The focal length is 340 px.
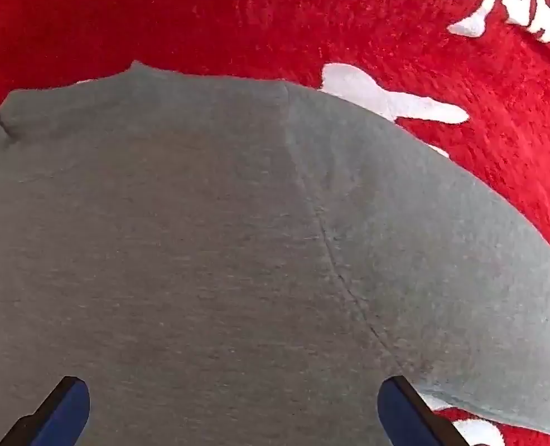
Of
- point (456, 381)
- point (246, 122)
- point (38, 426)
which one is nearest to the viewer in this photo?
point (38, 426)

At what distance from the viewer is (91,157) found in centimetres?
19.7

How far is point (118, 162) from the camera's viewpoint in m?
0.197

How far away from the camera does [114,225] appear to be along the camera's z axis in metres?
0.180

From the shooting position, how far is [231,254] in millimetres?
177

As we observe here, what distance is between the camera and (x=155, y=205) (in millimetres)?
187

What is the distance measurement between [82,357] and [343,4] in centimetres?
27.5

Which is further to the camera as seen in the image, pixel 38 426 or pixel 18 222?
pixel 18 222

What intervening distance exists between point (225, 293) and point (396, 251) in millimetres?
95

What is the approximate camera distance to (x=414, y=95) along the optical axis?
236 mm

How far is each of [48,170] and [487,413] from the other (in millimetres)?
321

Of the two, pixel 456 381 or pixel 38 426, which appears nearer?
pixel 38 426

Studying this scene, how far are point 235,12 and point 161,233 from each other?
0.520 feet

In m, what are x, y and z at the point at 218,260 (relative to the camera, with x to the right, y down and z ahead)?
(-0.029, 0.019, 0.175)

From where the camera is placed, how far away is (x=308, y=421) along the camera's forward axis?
0.473 feet

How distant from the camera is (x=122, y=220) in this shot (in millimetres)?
182

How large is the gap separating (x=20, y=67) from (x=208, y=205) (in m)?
0.195

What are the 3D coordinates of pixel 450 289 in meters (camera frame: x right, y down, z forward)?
(0.102, 0.034, 0.177)

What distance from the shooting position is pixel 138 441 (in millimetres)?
132

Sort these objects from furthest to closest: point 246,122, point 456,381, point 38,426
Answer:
1. point 246,122
2. point 456,381
3. point 38,426

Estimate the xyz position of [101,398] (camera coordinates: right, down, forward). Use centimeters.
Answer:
(-8.7, 8.6, 14.1)

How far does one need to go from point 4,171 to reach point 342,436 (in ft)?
0.897
